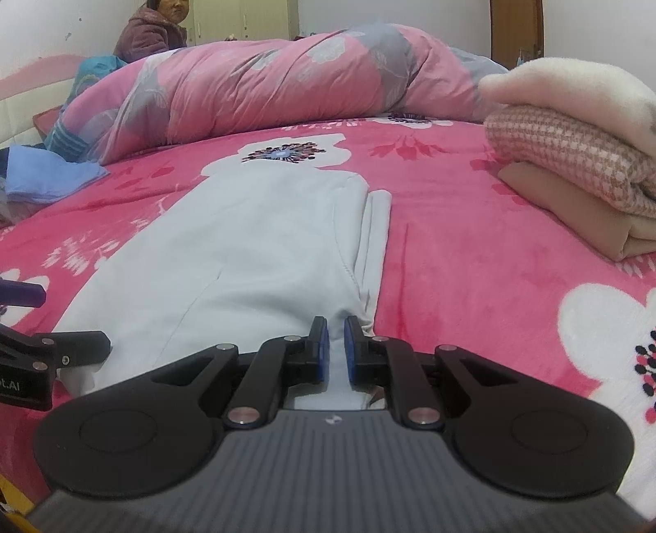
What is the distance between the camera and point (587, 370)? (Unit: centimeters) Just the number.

11.4

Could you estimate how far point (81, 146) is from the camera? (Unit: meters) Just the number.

0.596

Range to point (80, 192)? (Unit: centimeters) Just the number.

46.7

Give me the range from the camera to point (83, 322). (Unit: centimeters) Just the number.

13.4

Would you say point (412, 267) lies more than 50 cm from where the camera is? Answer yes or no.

no

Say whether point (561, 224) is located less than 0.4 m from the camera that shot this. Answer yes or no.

yes

